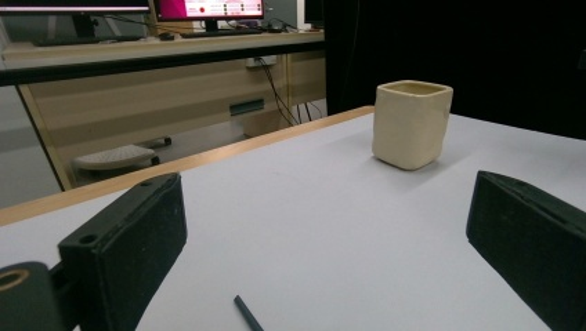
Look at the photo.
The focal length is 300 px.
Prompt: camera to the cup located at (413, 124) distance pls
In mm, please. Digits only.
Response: 378

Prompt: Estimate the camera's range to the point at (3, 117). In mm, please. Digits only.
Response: 1023

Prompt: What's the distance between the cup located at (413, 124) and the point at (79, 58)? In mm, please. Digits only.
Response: 1187

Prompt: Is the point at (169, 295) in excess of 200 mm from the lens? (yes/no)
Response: yes

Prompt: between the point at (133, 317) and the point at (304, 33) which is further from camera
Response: point at (304, 33)

